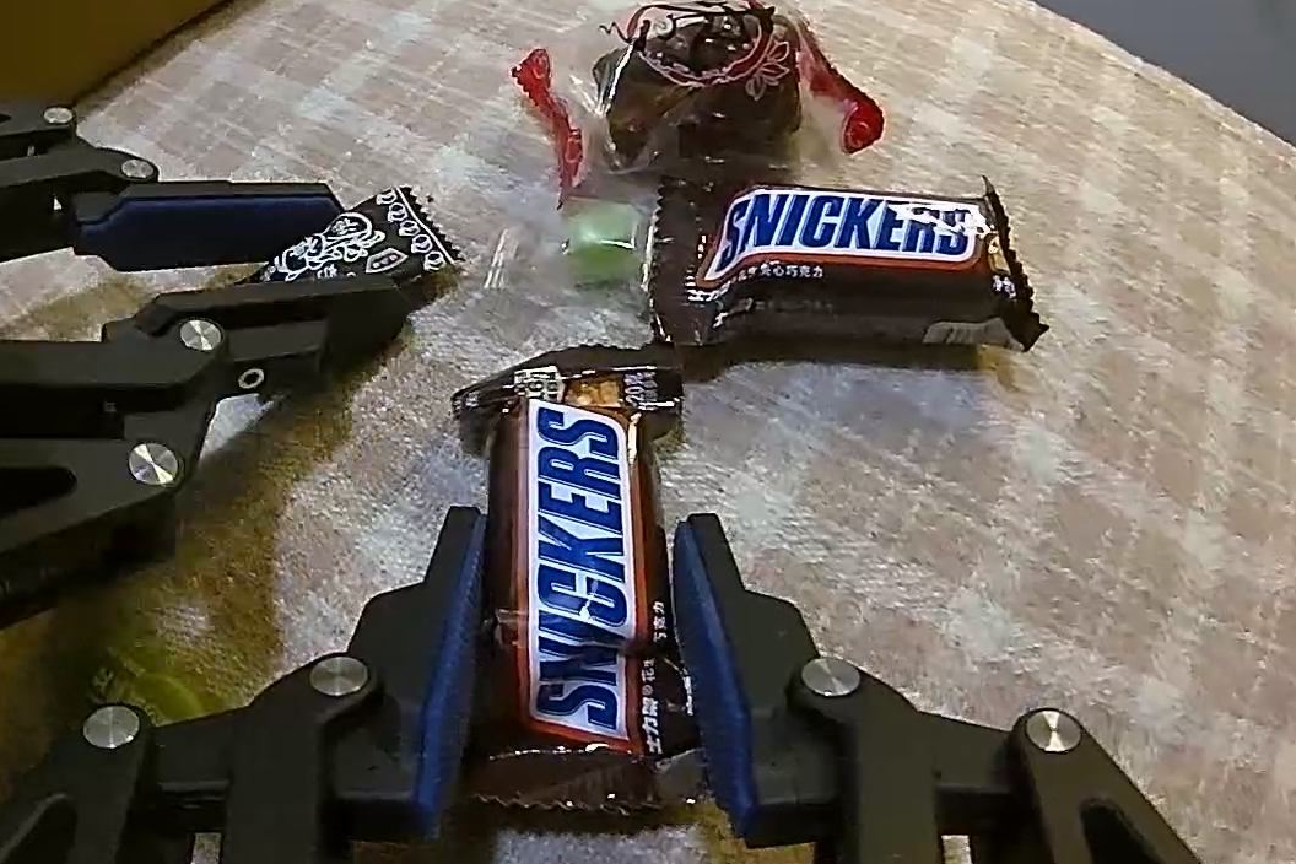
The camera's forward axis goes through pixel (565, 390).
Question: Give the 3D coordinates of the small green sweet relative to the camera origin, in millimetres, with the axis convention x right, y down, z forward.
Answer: (7, -21, 149)

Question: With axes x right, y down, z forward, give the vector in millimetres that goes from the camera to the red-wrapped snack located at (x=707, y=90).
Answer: (28, -52, 148)

